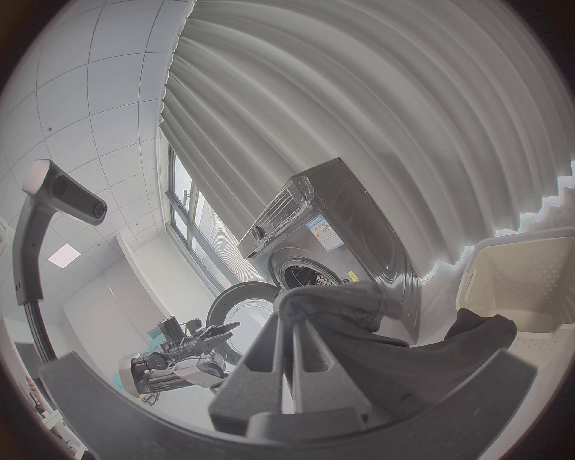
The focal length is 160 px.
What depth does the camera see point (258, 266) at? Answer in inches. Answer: The estimated depth of point (258, 266) from the camera is 31.4 inches.
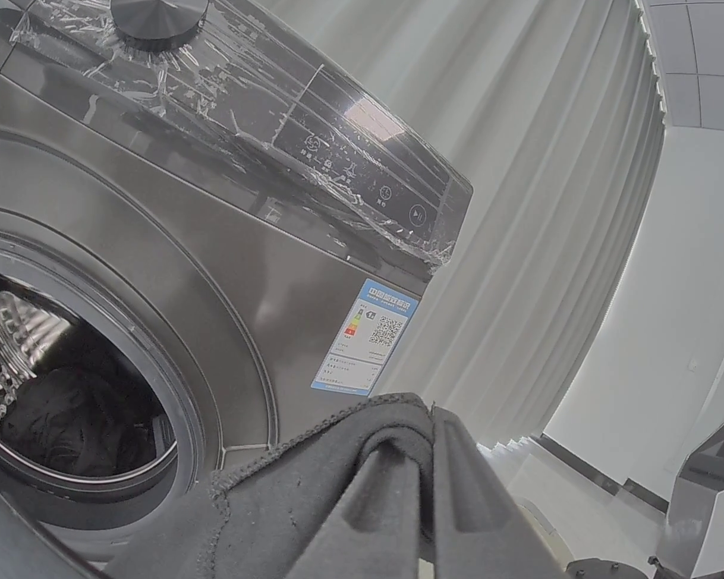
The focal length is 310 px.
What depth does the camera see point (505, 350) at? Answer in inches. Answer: The estimated depth of point (505, 350) from the camera is 48.1 inches.
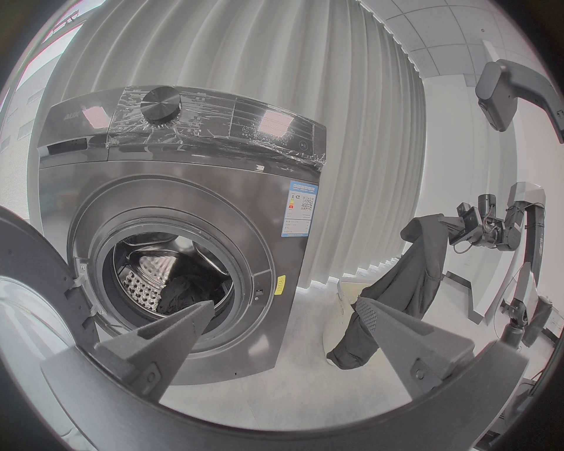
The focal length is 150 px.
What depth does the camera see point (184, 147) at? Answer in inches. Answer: The estimated depth of point (184, 147) from the camera is 7.0 inches.
